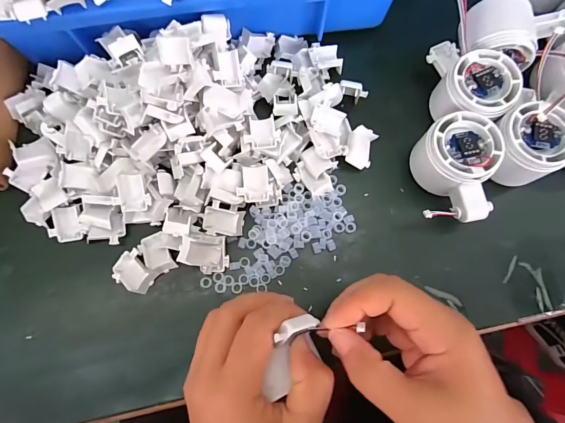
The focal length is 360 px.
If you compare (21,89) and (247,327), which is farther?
(21,89)

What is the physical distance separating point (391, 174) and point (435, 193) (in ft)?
0.13

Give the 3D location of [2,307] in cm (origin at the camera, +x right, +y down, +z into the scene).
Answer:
(-22.8, 7.8, 29.0)

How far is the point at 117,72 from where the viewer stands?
28.9 cm

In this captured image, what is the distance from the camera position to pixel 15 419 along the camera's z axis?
26.4cm

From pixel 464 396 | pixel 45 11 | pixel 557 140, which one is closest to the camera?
pixel 464 396

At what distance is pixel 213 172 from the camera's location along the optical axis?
11.46 inches

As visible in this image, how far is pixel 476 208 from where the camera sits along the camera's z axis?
0.28 metres

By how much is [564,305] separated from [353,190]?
0.638ft

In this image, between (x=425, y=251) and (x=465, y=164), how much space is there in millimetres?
80

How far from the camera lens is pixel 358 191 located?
318mm

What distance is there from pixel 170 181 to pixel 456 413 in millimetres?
251

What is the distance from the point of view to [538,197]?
321mm

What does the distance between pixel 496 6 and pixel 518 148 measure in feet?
0.44

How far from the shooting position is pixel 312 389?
0.20 m

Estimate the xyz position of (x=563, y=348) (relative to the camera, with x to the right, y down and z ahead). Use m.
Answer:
(0.590, 0.287, 0.763)

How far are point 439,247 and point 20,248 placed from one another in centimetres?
35.7

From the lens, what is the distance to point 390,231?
1.020ft

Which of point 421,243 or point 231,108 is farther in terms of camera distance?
point 421,243

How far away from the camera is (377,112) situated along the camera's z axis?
33.6 cm

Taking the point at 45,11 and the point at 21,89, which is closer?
the point at 45,11

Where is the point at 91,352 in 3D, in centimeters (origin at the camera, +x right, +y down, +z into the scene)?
(-15.4, 11.3, 28.8)

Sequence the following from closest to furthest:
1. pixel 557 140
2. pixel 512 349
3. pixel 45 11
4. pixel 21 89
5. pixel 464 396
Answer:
1. pixel 464 396
2. pixel 45 11
3. pixel 557 140
4. pixel 21 89
5. pixel 512 349
